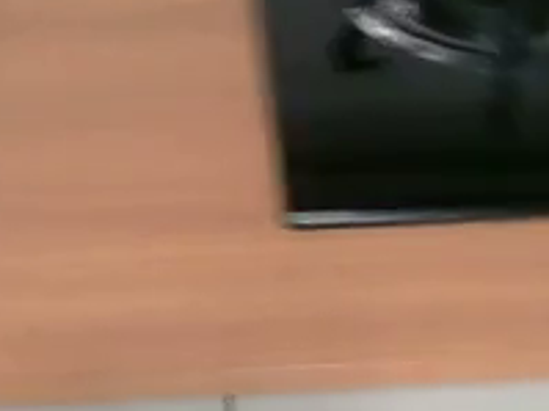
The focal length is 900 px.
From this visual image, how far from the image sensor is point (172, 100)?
23.06 inches

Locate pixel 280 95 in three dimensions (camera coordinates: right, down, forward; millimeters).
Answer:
(3, -73, 596)

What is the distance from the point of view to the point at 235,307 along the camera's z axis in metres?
0.461

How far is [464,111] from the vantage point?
594 millimetres

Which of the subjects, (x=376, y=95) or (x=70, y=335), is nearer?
(x=70, y=335)

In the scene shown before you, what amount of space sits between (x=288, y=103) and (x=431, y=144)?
0.096m

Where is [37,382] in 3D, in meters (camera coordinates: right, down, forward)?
(-0.112, 0.083, 0.426)

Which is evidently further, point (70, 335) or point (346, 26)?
point (346, 26)

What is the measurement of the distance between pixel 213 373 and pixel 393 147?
0.656 ft

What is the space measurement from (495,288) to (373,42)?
0.234 m

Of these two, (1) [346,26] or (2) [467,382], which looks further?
(1) [346,26]

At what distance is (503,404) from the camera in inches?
19.41

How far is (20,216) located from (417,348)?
8.95 inches

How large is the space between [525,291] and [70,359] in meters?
0.238

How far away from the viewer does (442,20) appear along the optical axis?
2.175ft

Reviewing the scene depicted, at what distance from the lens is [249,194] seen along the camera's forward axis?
52.4 cm

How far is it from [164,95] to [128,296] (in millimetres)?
175

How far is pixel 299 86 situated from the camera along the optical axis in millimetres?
602

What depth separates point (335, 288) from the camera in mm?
476

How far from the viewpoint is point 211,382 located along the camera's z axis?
1.433 ft

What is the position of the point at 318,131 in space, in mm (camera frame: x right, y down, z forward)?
(27, -47, 568)
